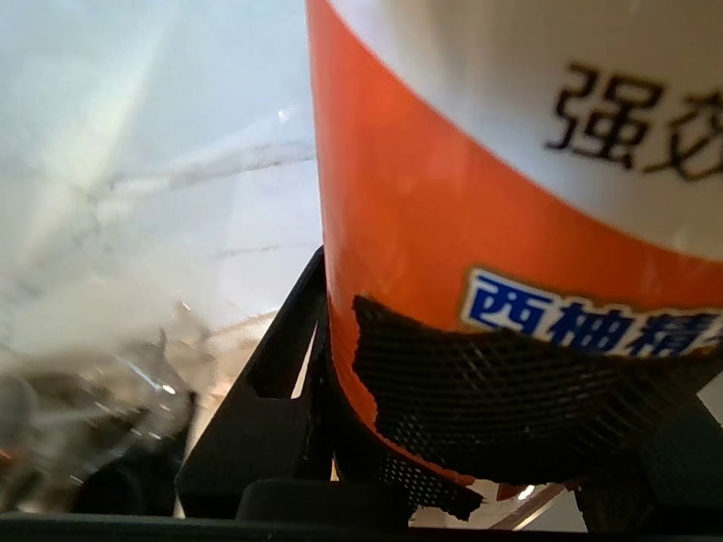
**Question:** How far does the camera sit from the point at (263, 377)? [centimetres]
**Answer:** 9.2

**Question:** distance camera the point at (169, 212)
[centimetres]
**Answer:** 58.8

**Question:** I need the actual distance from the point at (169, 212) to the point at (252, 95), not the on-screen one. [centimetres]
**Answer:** 19.4

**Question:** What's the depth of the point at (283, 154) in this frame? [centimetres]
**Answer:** 53.0

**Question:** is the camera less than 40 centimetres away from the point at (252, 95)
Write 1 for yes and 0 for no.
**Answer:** 0

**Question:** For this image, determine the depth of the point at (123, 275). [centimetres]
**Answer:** 67.5

